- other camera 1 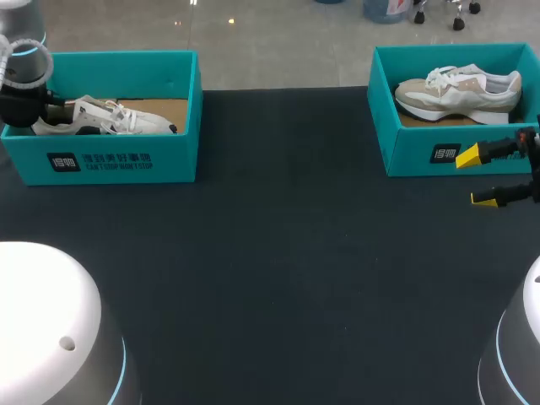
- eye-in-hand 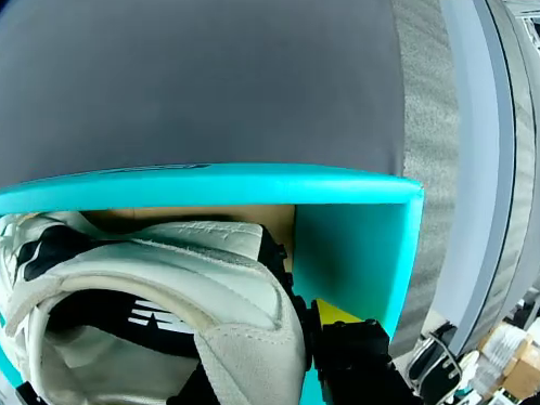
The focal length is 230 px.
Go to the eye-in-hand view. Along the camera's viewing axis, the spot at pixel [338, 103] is 20cm out.
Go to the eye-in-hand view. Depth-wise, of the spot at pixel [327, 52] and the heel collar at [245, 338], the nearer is the heel collar at [245, 338].
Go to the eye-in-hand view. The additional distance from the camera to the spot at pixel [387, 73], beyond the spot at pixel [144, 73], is 4cm.
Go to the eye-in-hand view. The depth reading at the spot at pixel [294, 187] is 6cm.
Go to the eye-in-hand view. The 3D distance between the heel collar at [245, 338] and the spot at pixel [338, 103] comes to 21cm.
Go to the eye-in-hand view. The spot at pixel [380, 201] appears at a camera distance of 7cm.
